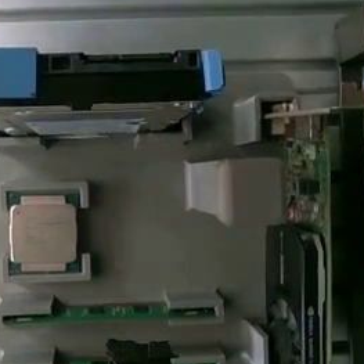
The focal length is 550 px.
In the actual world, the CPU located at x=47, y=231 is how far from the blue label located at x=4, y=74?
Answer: Roughly 0.158 m.
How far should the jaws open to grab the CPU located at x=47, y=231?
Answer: My estimate is 0.044 m.
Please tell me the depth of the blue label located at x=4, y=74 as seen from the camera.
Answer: Depth: 0.219 m.
